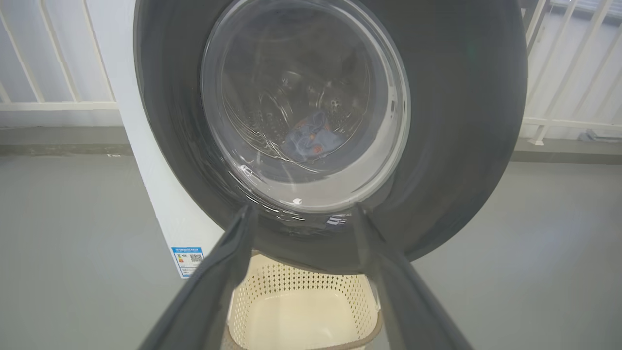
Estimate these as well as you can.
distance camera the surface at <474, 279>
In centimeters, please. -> About 64.3 cm.
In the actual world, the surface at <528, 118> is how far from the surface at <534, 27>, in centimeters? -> Just about 47.2 cm.
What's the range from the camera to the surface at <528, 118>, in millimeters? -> 1279 mm or so.
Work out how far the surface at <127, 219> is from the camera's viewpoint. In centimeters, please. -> Around 74.9 cm.
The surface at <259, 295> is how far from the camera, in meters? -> Around 0.558 m.
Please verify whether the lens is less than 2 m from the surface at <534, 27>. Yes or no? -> Yes.
